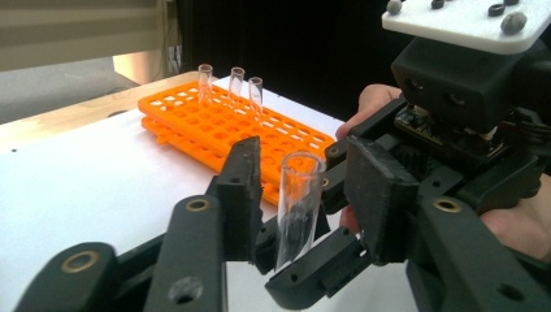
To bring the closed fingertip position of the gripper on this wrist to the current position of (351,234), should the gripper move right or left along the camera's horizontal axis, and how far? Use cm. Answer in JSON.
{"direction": "right", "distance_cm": 2.0}

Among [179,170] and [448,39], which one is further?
[179,170]

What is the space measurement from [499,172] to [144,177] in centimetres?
32.3

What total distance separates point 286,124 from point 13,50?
4.675ft

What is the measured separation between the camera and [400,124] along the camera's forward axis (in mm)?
137

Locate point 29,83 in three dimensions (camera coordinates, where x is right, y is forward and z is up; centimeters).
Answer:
(-153.6, 174.7, 45.2)

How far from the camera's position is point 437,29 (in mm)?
97

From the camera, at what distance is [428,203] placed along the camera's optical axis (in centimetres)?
7.0

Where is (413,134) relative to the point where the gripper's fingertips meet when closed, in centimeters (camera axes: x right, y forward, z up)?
(5.5, 2.1, 1.2)

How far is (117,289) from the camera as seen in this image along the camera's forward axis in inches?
2.37

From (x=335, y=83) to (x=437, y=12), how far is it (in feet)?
3.50

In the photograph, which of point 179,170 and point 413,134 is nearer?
point 413,134

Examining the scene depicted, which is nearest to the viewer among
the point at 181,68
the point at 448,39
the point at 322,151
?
the point at 448,39

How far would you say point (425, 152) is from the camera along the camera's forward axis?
0.13 metres

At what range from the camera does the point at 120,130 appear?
1.277 ft

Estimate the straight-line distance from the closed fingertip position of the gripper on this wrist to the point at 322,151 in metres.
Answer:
0.23

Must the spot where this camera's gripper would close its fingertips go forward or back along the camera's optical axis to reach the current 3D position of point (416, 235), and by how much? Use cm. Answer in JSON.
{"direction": "back", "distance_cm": 4.1}

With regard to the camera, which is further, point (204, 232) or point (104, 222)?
point (104, 222)

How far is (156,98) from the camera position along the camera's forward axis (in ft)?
1.25

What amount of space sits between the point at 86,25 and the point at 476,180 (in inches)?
66.89

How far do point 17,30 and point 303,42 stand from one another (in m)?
1.18

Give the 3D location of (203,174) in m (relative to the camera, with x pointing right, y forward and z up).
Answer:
(-0.088, 0.345, -0.023)

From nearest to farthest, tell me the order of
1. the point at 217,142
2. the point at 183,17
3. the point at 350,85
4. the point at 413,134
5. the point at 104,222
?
the point at 413,134 < the point at 104,222 < the point at 217,142 < the point at 350,85 < the point at 183,17

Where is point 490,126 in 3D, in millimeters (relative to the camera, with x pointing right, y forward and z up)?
(81, 106, 11)

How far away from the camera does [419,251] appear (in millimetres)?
69

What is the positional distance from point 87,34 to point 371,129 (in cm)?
165.6

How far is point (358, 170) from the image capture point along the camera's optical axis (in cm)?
9.3
